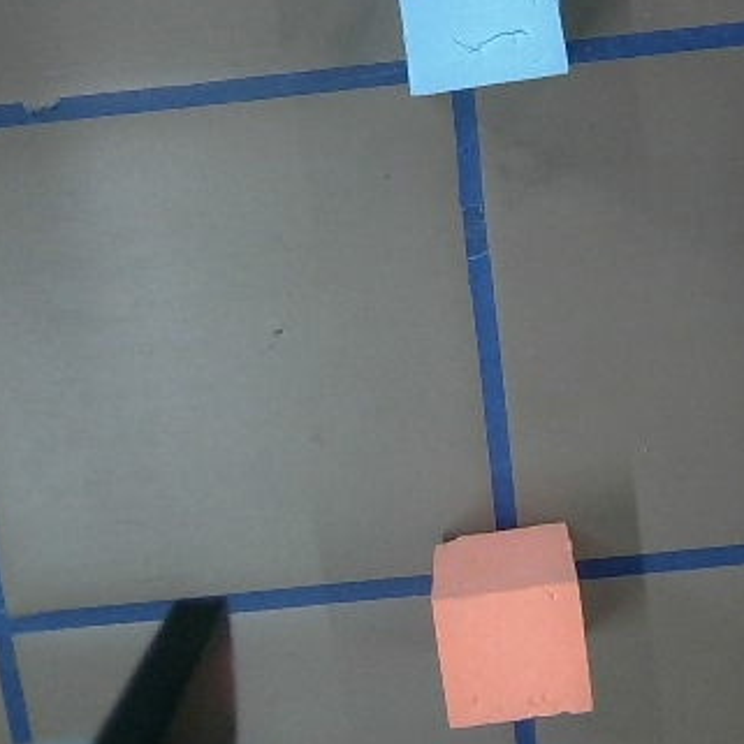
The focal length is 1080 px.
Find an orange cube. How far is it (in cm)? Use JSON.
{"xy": [506, 594], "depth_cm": 44.4}
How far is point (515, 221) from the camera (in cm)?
47.9
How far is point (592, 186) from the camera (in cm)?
47.5
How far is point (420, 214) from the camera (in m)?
0.478
